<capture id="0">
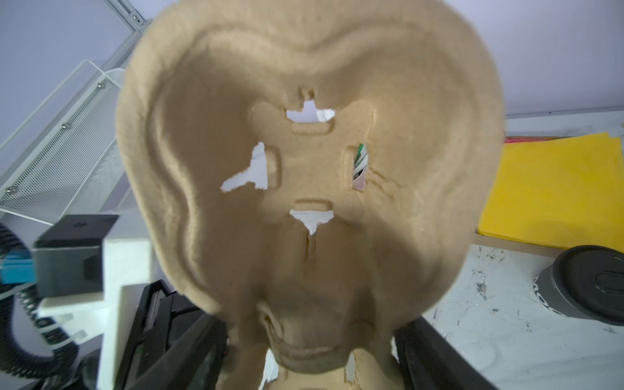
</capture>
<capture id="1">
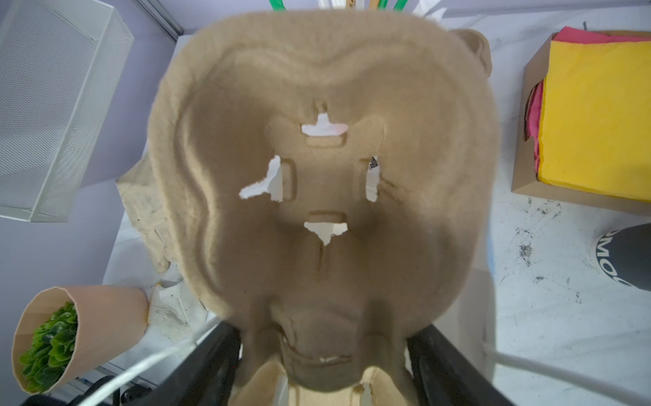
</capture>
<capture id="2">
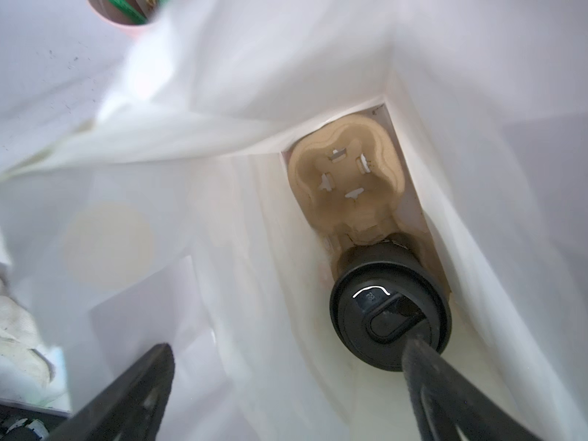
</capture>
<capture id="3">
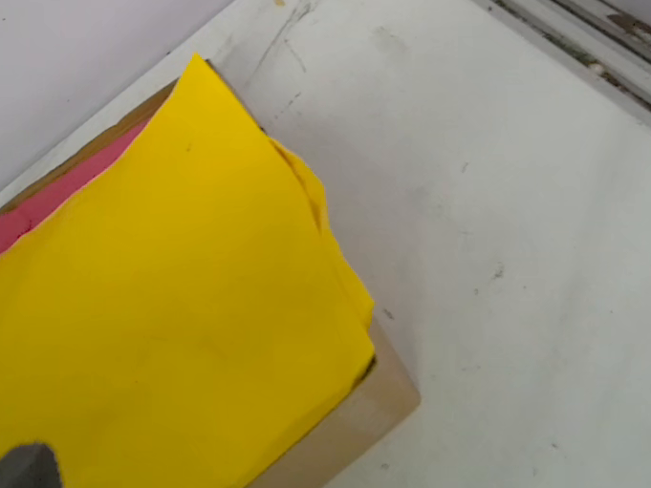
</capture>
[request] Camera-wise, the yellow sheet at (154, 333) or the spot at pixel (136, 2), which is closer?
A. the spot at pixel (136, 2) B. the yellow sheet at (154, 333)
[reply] B.
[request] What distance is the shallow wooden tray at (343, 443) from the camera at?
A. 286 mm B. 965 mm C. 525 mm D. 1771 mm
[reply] A.
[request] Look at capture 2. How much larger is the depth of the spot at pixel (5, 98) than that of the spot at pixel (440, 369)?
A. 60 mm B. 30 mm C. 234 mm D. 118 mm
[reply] C.
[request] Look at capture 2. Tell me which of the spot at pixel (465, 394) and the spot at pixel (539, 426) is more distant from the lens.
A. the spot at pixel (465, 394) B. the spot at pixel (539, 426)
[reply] B.
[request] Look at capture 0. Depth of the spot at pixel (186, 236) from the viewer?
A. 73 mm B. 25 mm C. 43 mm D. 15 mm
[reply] A.
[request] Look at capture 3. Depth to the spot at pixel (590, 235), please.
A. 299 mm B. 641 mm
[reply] A.
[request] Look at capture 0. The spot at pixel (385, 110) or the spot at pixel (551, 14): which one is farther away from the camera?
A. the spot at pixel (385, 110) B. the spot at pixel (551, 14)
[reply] B.
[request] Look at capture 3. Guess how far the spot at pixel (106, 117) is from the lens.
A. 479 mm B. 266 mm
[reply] A.
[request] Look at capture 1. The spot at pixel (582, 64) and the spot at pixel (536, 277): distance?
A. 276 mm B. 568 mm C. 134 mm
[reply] A.
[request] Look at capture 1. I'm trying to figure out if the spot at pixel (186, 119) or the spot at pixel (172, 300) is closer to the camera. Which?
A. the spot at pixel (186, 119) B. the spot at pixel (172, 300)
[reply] A.
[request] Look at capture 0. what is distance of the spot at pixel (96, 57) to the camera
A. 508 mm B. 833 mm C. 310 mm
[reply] A.
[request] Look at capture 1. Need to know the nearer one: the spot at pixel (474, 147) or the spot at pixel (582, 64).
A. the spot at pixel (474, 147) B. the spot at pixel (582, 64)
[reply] A.
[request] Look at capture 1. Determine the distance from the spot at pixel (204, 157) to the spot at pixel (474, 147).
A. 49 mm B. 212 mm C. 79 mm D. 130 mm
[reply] C.
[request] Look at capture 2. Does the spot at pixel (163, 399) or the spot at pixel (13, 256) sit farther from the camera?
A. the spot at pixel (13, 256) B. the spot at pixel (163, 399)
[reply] B.
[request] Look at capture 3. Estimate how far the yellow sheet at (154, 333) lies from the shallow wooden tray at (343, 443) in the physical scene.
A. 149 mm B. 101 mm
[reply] B.
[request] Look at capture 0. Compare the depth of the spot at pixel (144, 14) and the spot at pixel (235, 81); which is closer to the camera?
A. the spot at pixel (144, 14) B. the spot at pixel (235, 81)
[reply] B.
